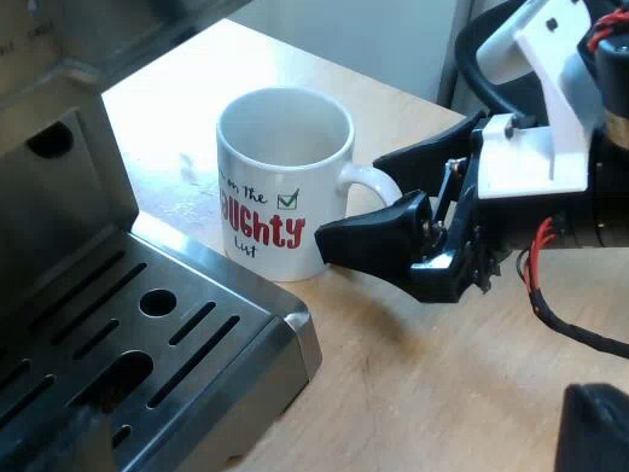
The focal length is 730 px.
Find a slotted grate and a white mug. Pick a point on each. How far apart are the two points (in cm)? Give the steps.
Slotted grate: pixel (99, 353), depth ~ 35.3 cm
White mug: pixel (280, 179), depth ~ 40.1 cm
Difference in the image plane ~ 12.4 cm
Depth difference = 40.1 - 35.3 = 4.8 cm
Total distance = sqrt(difference in the image plane**2 + depth difference**2) = sqrt(12.4**2 + 4.8**2) = 13.3 cm
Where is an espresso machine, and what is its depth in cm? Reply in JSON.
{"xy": [3, 209], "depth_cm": 33.7}
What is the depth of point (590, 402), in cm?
10.8
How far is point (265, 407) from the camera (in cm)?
36.8
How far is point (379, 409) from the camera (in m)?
0.408
